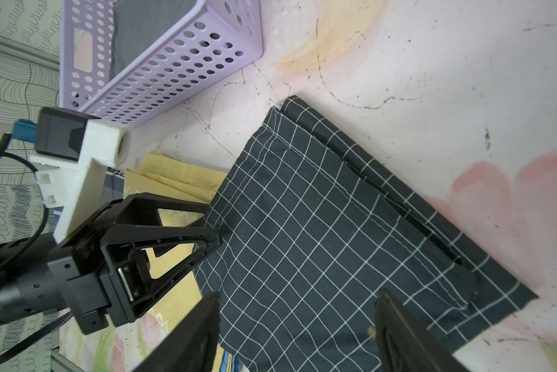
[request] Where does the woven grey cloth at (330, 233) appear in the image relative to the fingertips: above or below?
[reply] The woven grey cloth at (330, 233) appears above the fingertips in the image.
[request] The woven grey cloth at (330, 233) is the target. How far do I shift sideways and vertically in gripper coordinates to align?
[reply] In the gripper frame, pointing the fingers straight at the woven grey cloth at (330, 233) calls for a shift of 0.029 m right and 0.029 m down.
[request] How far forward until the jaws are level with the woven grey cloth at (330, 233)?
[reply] Roughly 0.079 m.
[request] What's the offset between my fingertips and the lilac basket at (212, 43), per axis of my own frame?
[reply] It's 0.079 m left, 0.106 m up and 0.168 m forward.
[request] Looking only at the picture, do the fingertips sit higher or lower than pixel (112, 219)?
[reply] The fingertips are lower in the picture.
